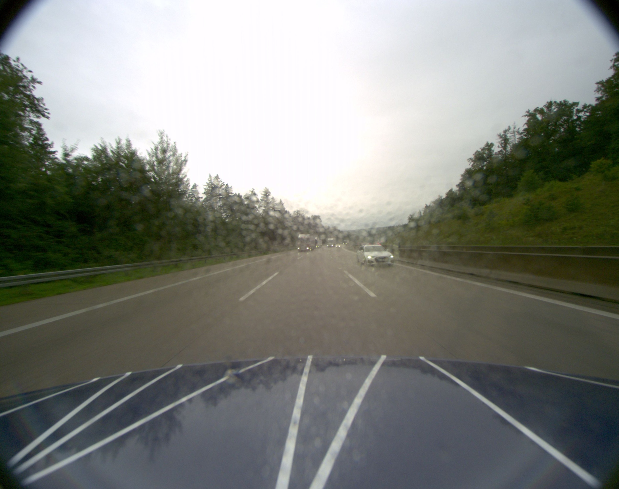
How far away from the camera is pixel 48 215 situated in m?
10.9

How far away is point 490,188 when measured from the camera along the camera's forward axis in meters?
79.6

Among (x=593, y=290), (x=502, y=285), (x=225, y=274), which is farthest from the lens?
(x=225, y=274)

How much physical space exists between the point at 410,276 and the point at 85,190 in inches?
908

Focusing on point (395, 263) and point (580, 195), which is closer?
point (395, 263)

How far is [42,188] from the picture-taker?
10.0 metres

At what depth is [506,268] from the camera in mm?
7783

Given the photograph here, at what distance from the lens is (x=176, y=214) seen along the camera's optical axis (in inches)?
842

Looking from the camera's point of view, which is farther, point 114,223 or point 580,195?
point 580,195

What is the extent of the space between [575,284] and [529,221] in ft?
130

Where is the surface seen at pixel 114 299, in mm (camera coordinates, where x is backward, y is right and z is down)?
(-7249, -6540, 1763)

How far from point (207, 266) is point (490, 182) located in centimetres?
9937

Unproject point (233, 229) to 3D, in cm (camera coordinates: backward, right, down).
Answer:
(-4126, -1457, -340)

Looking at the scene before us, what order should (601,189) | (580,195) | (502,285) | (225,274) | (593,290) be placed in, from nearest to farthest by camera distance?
(593,290)
(502,285)
(225,274)
(601,189)
(580,195)

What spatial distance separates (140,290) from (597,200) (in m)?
50.0

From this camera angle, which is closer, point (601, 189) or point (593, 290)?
point (593, 290)

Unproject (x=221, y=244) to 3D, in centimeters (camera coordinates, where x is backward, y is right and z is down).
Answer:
(-3200, -1308, -32)

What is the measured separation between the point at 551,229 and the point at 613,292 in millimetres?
35844

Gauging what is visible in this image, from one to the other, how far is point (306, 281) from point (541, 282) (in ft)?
26.2

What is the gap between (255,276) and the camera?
1188cm

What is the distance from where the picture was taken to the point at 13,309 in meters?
6.41

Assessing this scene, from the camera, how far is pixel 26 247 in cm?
1075

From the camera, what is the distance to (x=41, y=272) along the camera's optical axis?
11.1 metres
